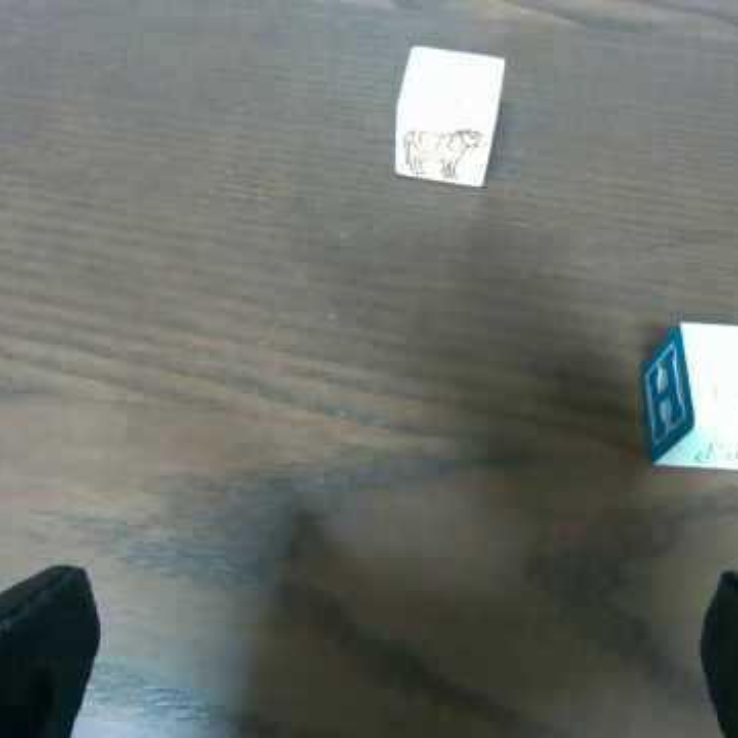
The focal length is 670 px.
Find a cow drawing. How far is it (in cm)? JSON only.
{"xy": [427, 146], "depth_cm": 21.4}
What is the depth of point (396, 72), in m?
0.249
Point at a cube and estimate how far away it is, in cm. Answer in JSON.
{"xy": [724, 380], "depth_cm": 16.5}
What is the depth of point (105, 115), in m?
0.237
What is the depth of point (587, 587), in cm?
17.5
